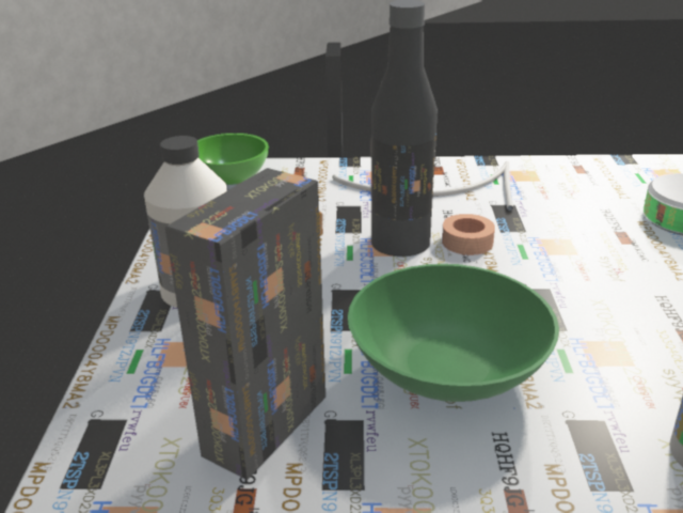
**If you measured from the camera, how much farther would the bowl at x=233, y=153 be than the box at x=251, y=315?**
0.478 meters

**Would the bottle at x=403, y=140 be more than 1 meter from the camera in this shot?**
no

**In this picture, how far from the camera is the surface at x=666, y=200?**
0.735 meters

**Estimate the distance from the camera to the surface at x=229, y=284.**
0.401 meters

**How far does the bottle at x=403, y=140 sit from the box at x=251, y=315?**
0.286 meters

**At what distance from the camera does the surface at x=394, y=337 appear?**
0.587 meters

**What's the depth to the surface at x=393, y=83?**
0.641 meters

